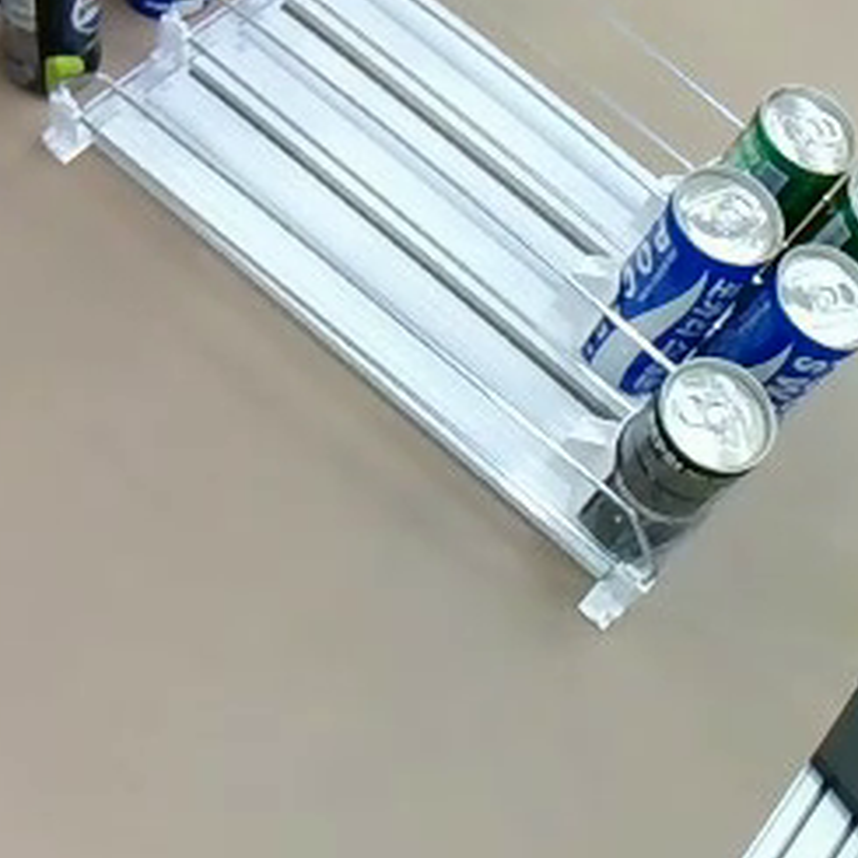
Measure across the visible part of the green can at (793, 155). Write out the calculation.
True size ~ 4.9 cm
Endpoints: (750, 123), (835, 186)
Size in pixels = sqrt((835 - 750)**2 + (186 - 123)**2) = 106 px
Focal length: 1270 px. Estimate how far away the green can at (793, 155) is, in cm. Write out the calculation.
Distance from the camera = focal length * true size / size in pixels = 1270 * 4.9 / 106 = 58.7 cm
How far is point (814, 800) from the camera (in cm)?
77.2
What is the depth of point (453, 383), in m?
0.62
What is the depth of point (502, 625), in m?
0.60
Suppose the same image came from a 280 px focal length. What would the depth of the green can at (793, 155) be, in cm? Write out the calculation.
Distance from the camera = focal length * true size / size in pixels = 280 * 4.9 / 106 = 12.9 cm
